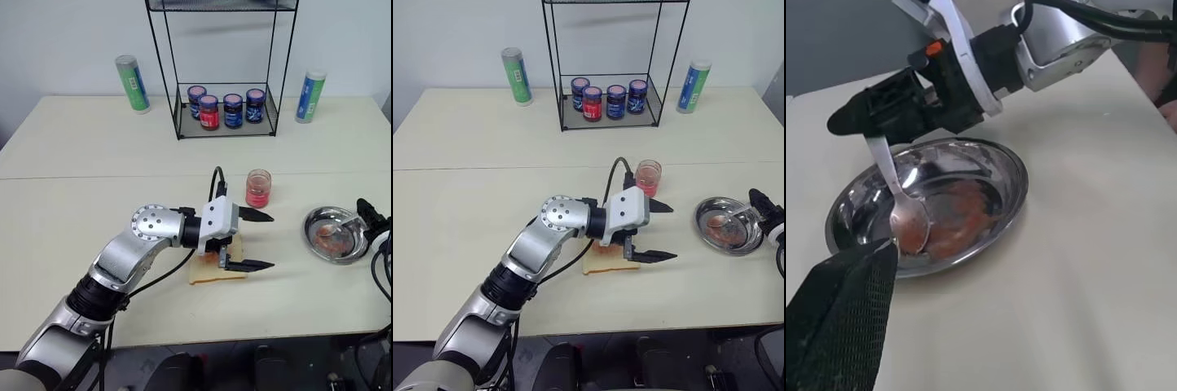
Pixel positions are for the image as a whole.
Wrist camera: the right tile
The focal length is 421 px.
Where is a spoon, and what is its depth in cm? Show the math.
Location: (904, 201)
Edge pixels: (886, 141), (918, 253)
Size in the image = √((918 − 886)² + (253 − 141)²) = 116 px
True size ≈ 8.3 cm
Distance from the camera = focal length × true size / size in the image = 421 × 8.3 / 116 = 30.1 cm
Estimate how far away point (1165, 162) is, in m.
0.30
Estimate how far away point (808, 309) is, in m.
0.07
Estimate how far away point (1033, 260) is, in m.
0.26
